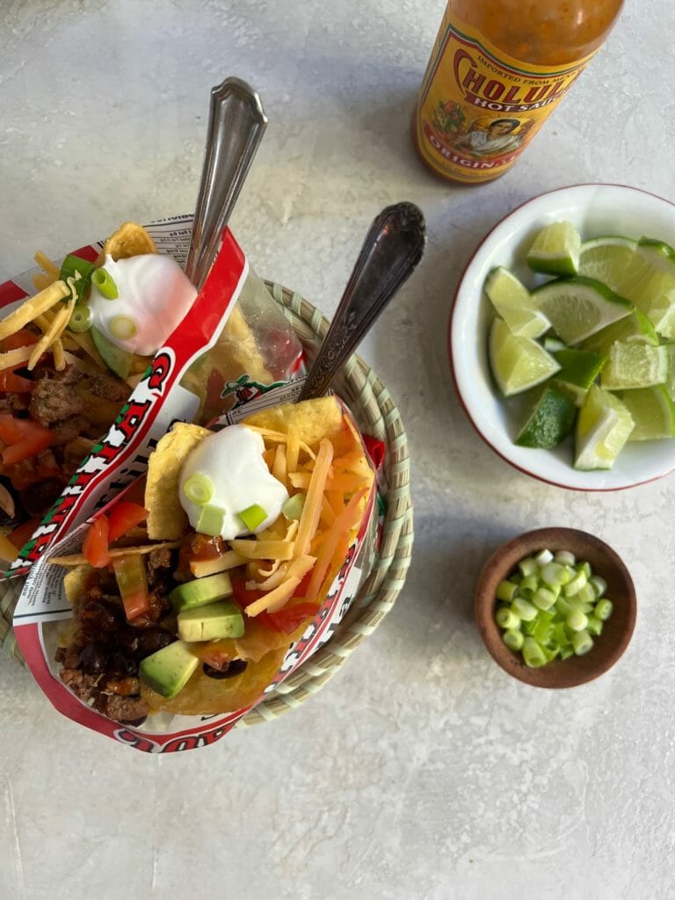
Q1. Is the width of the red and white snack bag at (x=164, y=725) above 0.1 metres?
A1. Yes

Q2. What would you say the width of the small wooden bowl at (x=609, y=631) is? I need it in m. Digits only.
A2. 0.077

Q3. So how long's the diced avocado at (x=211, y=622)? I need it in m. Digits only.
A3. 0.026

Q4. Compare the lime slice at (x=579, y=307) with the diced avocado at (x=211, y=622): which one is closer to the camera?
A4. diced avocado

